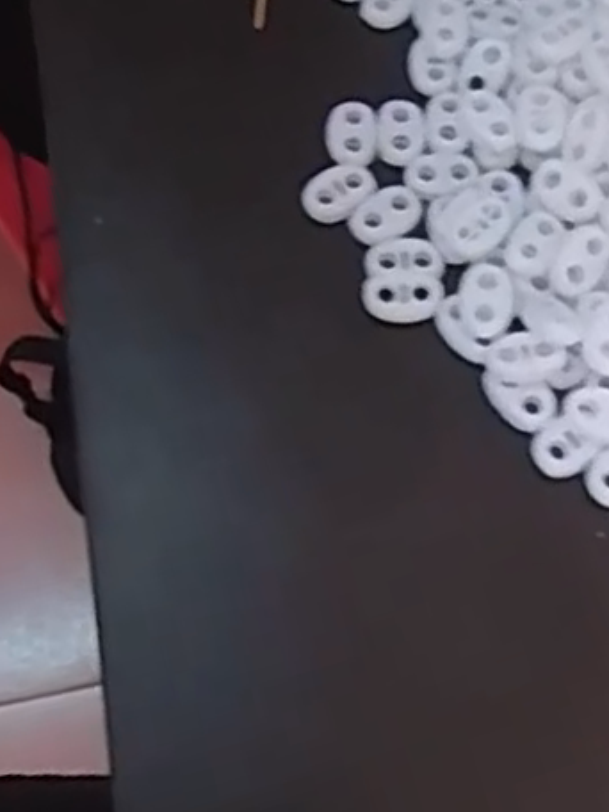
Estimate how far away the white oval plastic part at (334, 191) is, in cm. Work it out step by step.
Edge pixels: (364, 167), (312, 219)
Physical size ≈ 2.2 cm
Size in pixels = √((364 − 312)² + (219 − 167)²) = 74 px
Focal length ≈ 1150 px
Distance from the camera = focal length × physical size ÷ size in pixels = 1150 × 2.2 ÷ 74 = 34.2 cm
